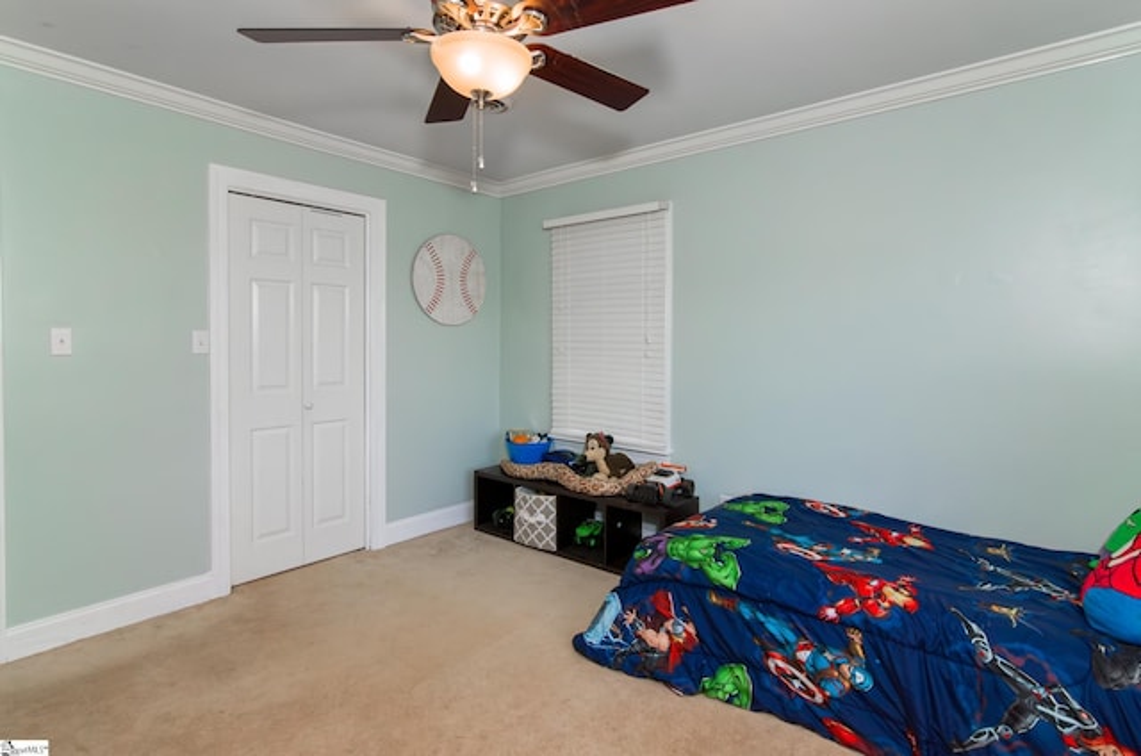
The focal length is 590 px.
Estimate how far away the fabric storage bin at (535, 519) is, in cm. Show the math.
Edge pixels: (535, 491), (535, 548)
True size ≈ 35.6 cm
Apparent size = 548 - 491 = 57 px
Depth = focal length · true size / apparent size = 590 · 35.6 / 57 = 368.5 cm
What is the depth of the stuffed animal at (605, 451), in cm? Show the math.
Edge pixels: (586, 434), (622, 476)
True size ≈ 33.7 cm
Apparent size = √((622 - 586)² + (476 - 434)²) = 55 px
Depth = focal length · true size / apparent size = 590 · 33.7 / 55 = 361.5 cm
